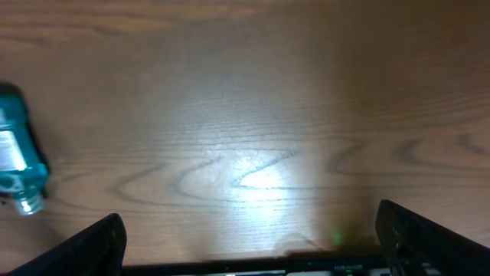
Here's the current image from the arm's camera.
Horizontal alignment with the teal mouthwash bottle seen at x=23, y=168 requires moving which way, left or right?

Left.

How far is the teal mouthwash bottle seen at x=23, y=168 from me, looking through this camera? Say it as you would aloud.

Thirty-four centimetres.

